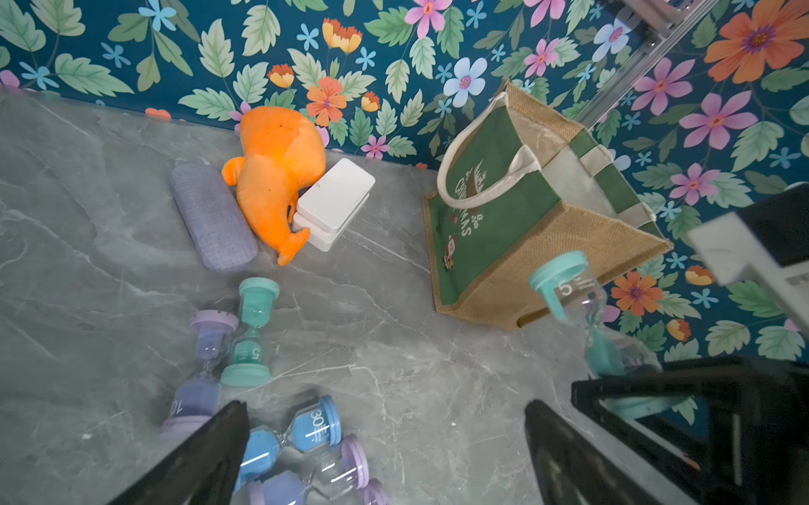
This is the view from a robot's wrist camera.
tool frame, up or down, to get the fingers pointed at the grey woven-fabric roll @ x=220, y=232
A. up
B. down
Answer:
B
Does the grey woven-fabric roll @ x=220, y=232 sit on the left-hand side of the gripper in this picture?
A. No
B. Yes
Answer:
B
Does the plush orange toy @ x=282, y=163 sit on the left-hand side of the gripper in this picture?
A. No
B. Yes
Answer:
B
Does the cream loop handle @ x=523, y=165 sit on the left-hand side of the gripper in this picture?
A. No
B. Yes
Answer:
A
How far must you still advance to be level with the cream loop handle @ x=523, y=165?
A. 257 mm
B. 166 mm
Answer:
A
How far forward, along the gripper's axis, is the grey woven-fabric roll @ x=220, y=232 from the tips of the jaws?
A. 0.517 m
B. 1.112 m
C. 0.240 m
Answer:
C
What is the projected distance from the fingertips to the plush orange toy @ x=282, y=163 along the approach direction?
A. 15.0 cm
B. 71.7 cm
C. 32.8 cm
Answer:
C
